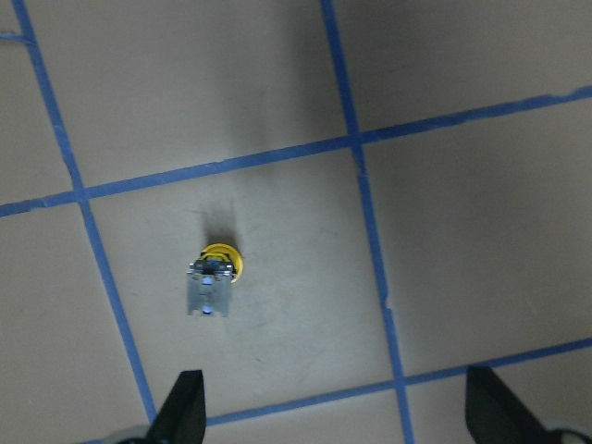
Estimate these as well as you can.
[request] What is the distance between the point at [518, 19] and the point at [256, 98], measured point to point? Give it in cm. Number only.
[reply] 22.9
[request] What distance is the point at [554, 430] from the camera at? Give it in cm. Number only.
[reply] 43.7
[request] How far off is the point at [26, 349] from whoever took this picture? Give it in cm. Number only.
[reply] 39.4
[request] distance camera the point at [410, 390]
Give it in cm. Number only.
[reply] 42.7
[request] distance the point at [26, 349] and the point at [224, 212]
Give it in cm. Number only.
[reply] 22.5
